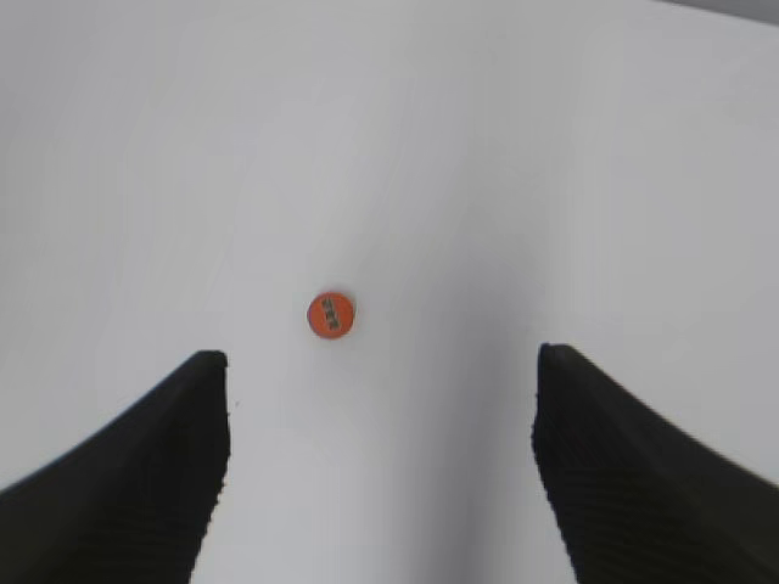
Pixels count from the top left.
**Question:** Tell me whether the jaws would still fall short of the cap once pushed 10 cm along their axis. Reply YES or NO.
**Answer:** YES

**Question:** The cap sits on which side of the fingers, left or right?
**Answer:** left

